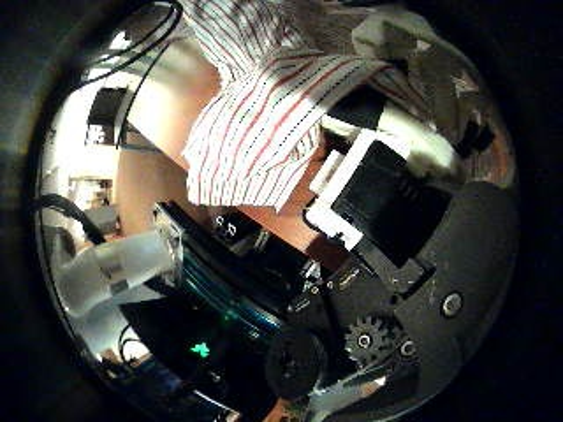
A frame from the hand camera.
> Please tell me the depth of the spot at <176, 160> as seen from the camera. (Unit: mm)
Somewhere near 131 millimeters.
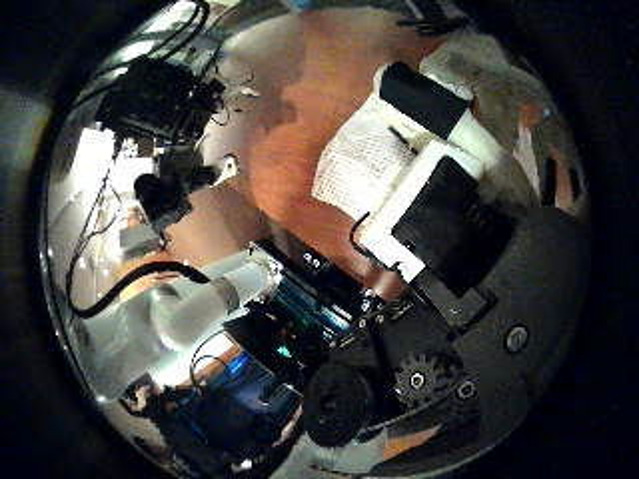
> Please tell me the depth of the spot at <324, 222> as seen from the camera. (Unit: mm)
Somewhere near 259 millimeters.
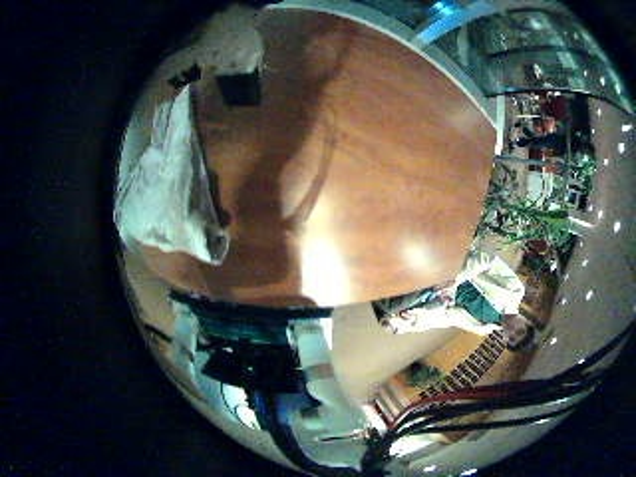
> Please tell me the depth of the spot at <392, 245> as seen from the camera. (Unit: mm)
Somewhere near 332 millimeters.
